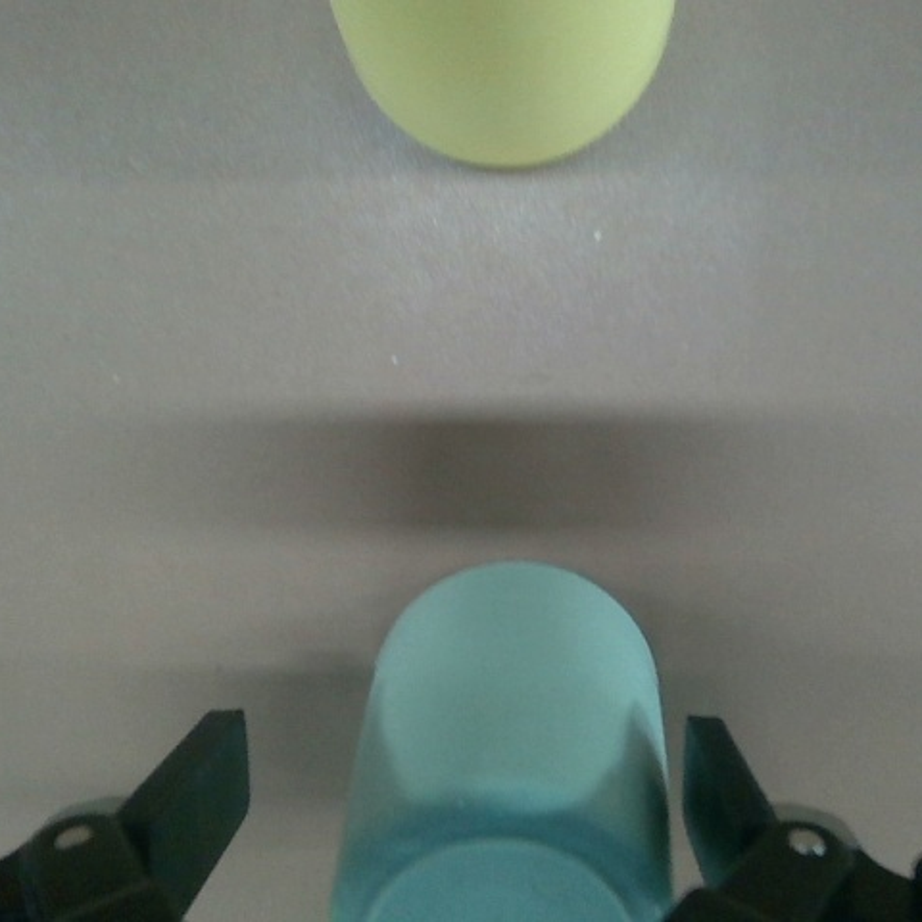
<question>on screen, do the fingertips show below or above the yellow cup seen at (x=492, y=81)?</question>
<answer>In the photo, the fingertips are below the yellow cup seen at (x=492, y=81).</answer>
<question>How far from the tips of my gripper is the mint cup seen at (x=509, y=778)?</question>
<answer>5.0 cm.</answer>
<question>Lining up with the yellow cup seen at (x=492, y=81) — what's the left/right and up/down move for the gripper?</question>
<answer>About 0.5 cm to the right and 13.1 cm up.</answer>
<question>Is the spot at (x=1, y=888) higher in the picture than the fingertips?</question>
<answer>No.</answer>
